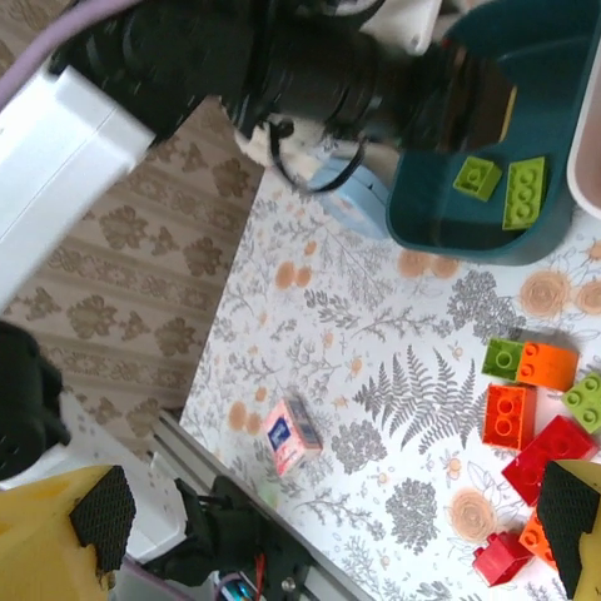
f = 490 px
> How much more must the gripper move forward for its fingers to be level with the green square brick seen at (592,401), in metres? Tell me briefly.
0.209 m from the fingertips.
> What advance is still needed to bring the fingertips level with the orange brick seen at (508,426), in metres? Tell me briefly.
Around 0.235 m to go.
